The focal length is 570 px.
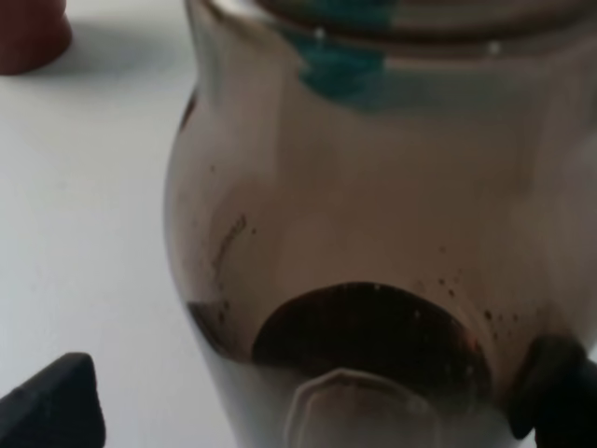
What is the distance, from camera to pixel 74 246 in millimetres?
297

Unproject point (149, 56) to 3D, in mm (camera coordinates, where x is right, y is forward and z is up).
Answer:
(-104, 394, 116)

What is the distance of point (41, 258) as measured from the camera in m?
0.294

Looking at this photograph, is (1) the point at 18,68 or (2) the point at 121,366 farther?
(1) the point at 18,68

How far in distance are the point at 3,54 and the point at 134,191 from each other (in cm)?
14.4

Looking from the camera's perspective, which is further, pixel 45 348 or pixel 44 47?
pixel 44 47

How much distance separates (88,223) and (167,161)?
0.058m

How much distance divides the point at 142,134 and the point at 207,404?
0.177m

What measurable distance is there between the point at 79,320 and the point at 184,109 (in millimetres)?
146

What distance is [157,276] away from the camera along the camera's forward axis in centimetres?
28.5

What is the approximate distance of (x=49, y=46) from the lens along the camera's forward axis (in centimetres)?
38.2

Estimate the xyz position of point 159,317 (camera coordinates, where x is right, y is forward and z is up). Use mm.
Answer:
(-67, 271, -44)

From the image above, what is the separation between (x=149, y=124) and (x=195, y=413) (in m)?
0.187

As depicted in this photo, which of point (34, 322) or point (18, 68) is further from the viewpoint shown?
point (18, 68)

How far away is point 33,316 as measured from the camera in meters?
0.273

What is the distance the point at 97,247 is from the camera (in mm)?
296

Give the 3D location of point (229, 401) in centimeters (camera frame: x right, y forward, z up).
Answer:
(-3.0, 24.4, -7.5)

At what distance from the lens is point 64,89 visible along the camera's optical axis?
37.4 cm

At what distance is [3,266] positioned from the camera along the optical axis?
29.1cm

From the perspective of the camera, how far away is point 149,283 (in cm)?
28.2

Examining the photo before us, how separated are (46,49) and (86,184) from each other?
4.72 inches
